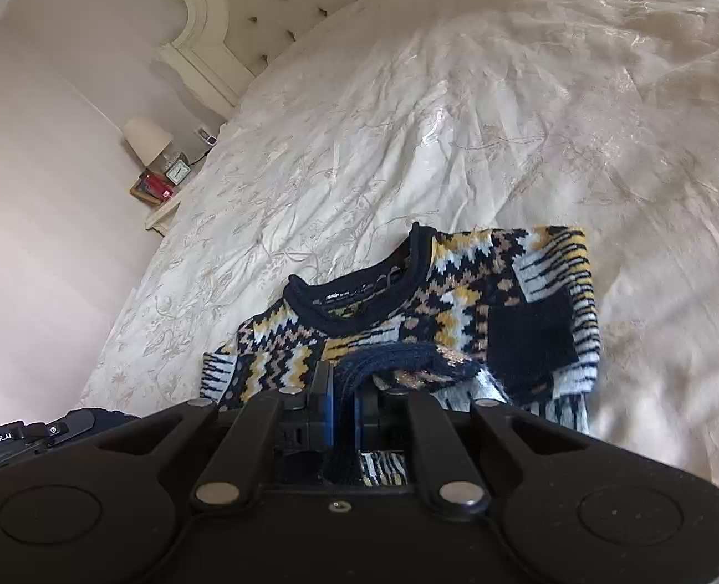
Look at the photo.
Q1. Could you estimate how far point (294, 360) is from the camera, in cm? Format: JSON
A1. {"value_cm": 41.5}

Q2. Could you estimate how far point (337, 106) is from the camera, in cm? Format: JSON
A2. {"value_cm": 85.2}

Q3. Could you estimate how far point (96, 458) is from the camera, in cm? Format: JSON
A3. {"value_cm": 5.8}

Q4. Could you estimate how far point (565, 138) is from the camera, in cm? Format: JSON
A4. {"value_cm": 36.1}

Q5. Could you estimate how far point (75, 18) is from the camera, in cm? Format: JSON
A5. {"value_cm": 127.7}

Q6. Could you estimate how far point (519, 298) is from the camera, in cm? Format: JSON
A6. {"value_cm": 30.4}

